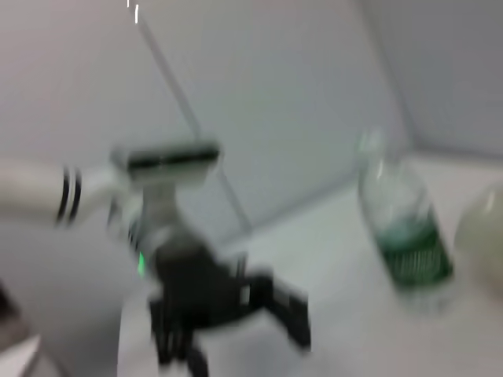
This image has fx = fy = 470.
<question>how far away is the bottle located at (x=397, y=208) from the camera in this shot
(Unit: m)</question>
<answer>0.407 metres</answer>
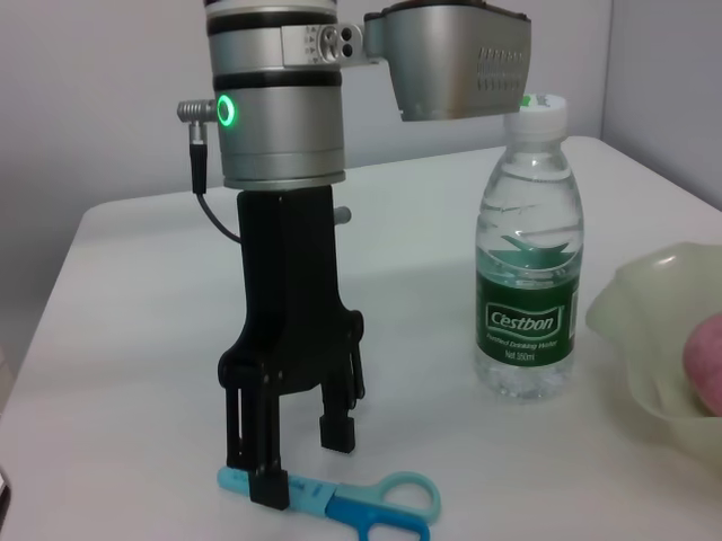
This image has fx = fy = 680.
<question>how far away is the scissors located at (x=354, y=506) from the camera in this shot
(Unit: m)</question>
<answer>0.347 metres</answer>
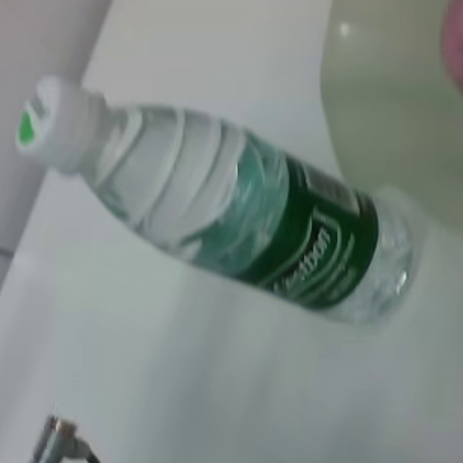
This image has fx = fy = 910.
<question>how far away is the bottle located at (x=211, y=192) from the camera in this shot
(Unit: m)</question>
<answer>0.345 metres</answer>
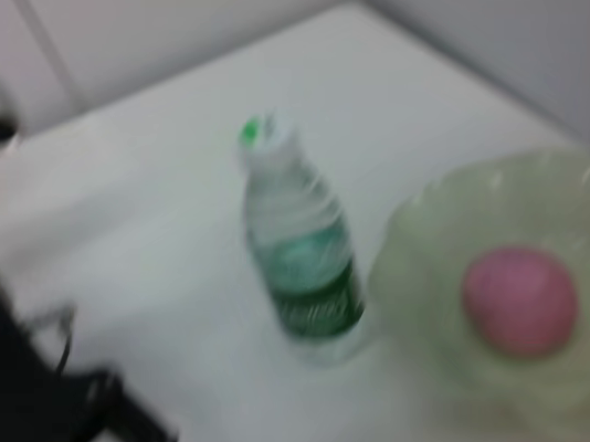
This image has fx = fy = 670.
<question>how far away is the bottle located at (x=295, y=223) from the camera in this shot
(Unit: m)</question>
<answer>0.358 metres</answer>
